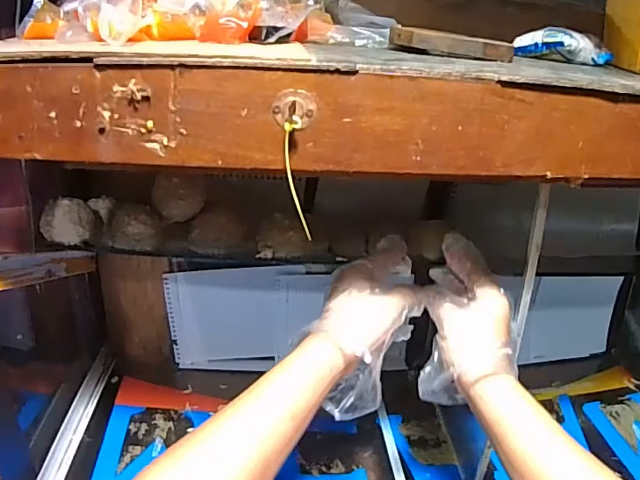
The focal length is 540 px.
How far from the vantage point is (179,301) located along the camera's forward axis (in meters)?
0.794

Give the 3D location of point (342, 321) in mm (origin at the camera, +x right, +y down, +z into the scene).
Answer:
(19, 68, 452)

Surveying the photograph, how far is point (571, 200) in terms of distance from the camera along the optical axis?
80.0 centimetres

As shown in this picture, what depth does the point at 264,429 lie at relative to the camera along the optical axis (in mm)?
375

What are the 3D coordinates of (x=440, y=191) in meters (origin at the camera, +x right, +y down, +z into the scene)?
(0.167, -0.065, 0.740)

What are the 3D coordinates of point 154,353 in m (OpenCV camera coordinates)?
(-0.259, 0.184, 0.816)

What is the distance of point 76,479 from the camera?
1.941 ft

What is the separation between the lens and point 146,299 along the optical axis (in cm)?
78.2

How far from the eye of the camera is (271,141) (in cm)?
34.2

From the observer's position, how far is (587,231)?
803 millimetres

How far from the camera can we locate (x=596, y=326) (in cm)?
85.4

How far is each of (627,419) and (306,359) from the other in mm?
584

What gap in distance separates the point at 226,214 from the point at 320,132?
30.5 centimetres

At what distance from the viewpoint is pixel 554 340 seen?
2.832ft

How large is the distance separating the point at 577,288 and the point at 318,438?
0.482 metres

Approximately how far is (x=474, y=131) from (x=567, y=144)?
0.074 meters
